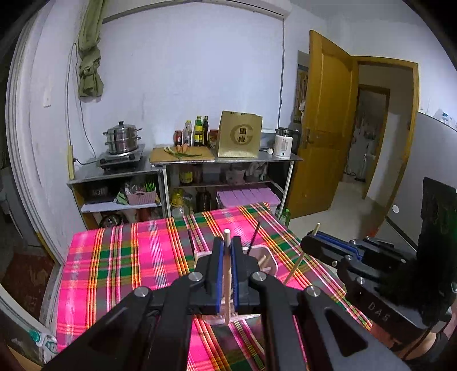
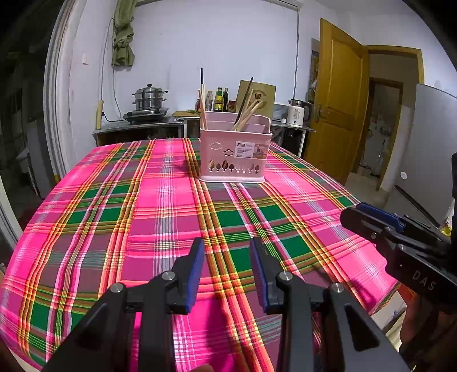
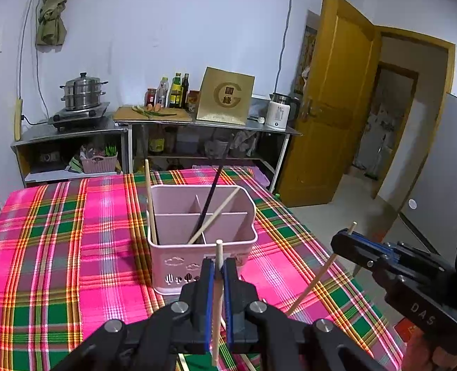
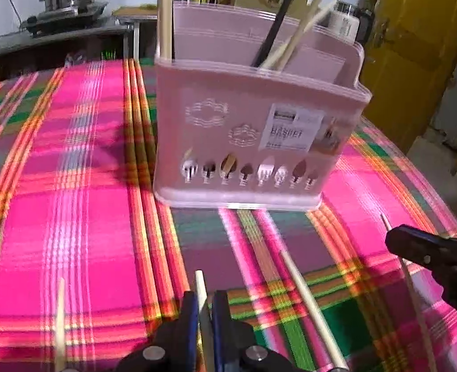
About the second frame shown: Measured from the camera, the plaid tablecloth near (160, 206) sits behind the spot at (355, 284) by 0.1 meters.
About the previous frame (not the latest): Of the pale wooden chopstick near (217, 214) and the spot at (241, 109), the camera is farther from the spot at (241, 109).
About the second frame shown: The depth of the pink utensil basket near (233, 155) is 0.3 meters.
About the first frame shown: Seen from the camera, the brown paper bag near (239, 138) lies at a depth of 1.1 meters.
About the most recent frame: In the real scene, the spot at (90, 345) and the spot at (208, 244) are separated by 0.1 meters, point to point.
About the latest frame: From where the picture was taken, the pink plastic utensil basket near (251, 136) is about 0.2 meters away.
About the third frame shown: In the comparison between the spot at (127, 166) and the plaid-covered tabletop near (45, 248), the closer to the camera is the plaid-covered tabletop near (45, 248).
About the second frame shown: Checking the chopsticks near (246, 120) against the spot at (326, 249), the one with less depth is the spot at (326, 249).
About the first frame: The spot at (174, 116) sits 1.3 meters from the camera.
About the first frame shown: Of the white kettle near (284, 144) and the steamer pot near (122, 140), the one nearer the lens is the steamer pot.
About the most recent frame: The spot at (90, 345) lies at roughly 0.1 meters from the camera.
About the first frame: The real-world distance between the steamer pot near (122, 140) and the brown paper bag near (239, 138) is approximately 0.8 meters.
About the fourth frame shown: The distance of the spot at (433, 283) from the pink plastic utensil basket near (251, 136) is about 0.2 meters.
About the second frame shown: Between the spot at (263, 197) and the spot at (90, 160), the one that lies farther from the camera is the spot at (90, 160).
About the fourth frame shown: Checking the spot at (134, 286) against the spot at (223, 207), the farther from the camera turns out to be the spot at (223, 207).
